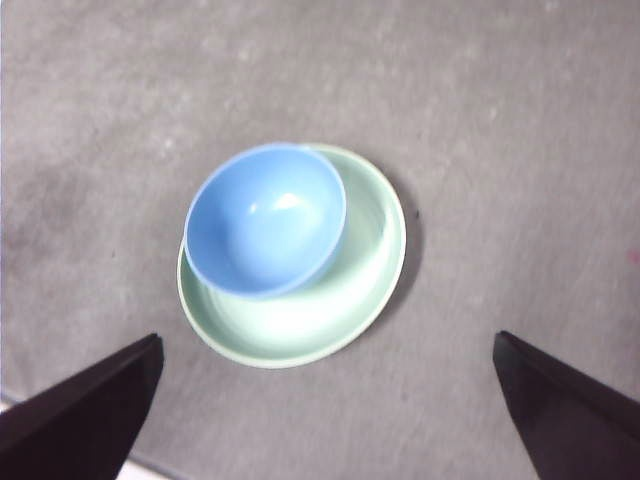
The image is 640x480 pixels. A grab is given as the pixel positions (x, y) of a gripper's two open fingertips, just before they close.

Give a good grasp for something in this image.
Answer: [[293, 220], [349, 288]]

